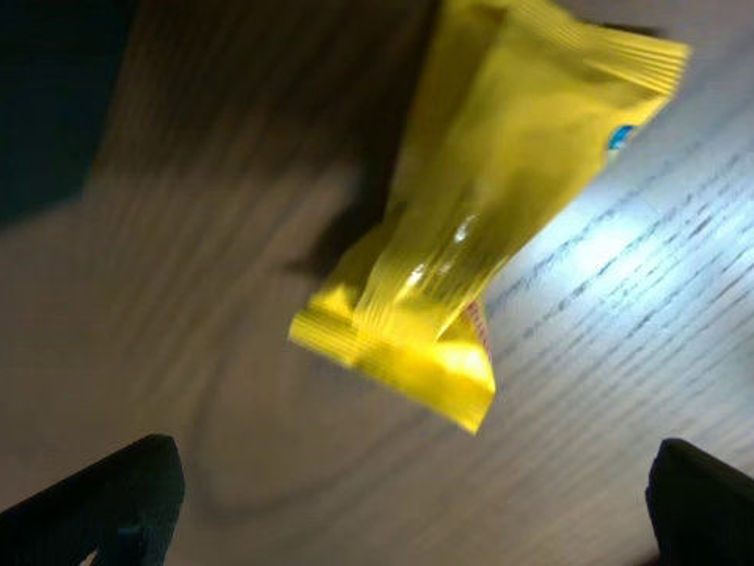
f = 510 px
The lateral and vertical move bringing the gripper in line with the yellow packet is 3.4 centimeters right and 6.1 centimeters up.
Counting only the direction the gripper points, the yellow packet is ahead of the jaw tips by 6.7 centimeters.
